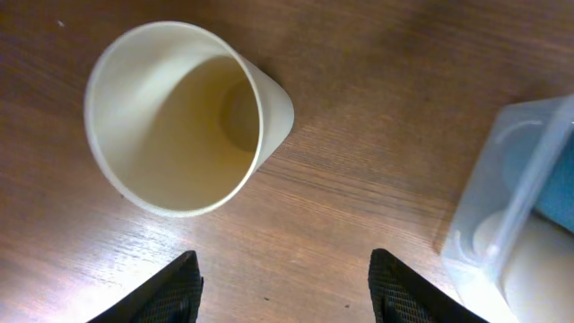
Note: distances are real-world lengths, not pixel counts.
Prompt: Next, the distance between the point at <354, 265> and the point at <365, 98>.
Response: Looks like 17.4 centimetres.

Prompt: Next, the distance between the point at <185, 153> and the point at <217, 123>.
Response: Looks like 9.8 centimetres.

Prompt: Next, the distance between the point at <56, 23> and the point at <133, 181>.
Response: Looks like 29.1 centimetres.

Prompt: What distance is the point at <352, 175> from the camera at?
Response: Close to 29.3 centimetres.

Prompt: How far back from the lens is the point at <56, 23>?
Response: 31.8 centimetres.

Prompt: Estimate the distance from the camera to the point at <354, 265>.
Response: It's roughly 31.0 centimetres from the lens.

Prompt: What depth does the camera see the point at <217, 123> at?
Response: The depth is 29.3 centimetres.

